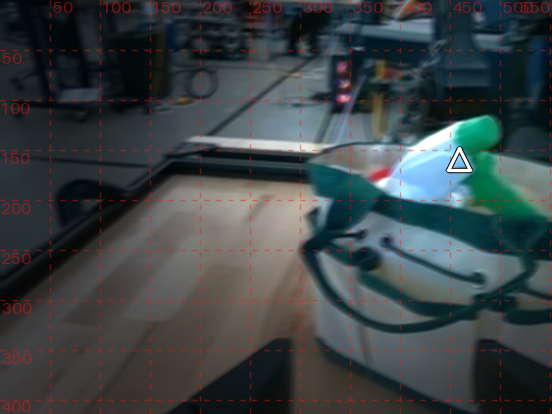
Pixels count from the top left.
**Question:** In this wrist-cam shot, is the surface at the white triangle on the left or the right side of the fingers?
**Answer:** right

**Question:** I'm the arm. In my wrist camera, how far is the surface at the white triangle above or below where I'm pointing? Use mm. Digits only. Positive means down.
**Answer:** -22

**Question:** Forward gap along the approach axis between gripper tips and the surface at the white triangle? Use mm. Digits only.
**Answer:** 171

